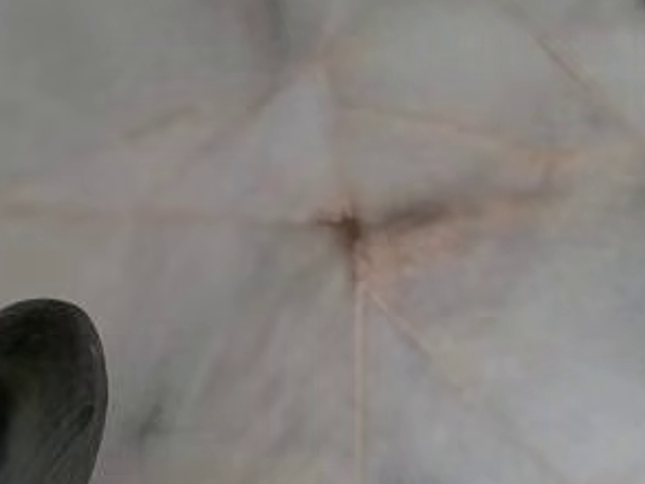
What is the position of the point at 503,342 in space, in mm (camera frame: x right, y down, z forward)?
(136, 77, 688)

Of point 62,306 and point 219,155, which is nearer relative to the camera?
point 62,306

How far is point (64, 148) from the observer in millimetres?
731

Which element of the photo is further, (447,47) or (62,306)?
(447,47)

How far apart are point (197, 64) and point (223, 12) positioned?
0.05 m

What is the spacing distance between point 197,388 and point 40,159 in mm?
235

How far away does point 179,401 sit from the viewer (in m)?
0.68

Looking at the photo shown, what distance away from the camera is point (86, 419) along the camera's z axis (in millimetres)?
93

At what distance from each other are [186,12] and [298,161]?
0.563 ft

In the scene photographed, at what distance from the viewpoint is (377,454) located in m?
0.67

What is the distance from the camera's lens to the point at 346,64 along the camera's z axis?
2.422ft

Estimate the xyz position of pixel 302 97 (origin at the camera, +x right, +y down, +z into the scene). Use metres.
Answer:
(-0.018, -0.117, 0.732)

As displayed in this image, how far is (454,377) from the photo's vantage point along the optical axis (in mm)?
681

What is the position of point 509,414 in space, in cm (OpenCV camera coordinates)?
(13.9, 13.0, 67.5)

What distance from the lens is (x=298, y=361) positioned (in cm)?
68.3

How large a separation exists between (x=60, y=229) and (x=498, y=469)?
390 millimetres

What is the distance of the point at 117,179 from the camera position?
719 millimetres

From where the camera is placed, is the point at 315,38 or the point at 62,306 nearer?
the point at 62,306

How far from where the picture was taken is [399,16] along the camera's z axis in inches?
29.46

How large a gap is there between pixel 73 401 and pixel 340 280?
0.61m

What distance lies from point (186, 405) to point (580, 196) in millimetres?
348
